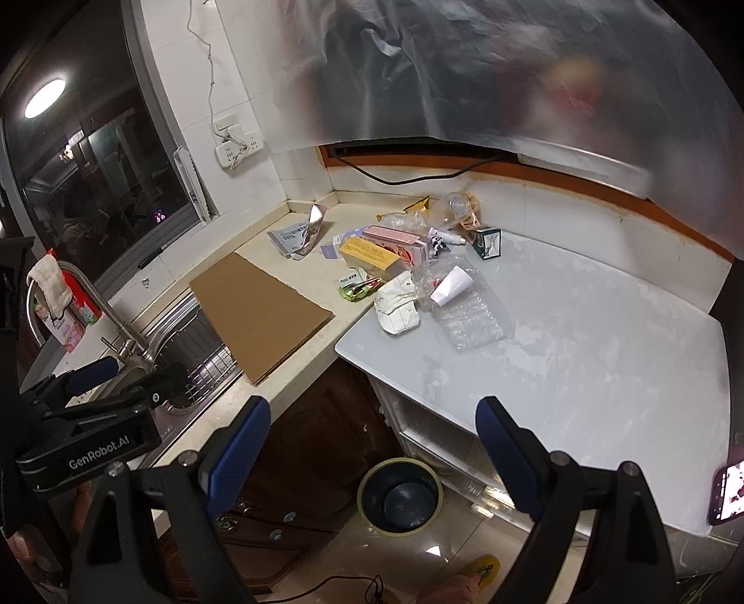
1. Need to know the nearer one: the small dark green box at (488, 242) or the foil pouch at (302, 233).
the small dark green box
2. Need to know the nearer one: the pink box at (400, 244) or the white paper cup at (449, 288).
the white paper cup
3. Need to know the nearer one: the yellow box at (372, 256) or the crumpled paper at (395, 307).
the crumpled paper
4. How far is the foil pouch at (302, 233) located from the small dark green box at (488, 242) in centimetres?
42.6 centimeters
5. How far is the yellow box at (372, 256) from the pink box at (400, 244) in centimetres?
5.0 centimeters
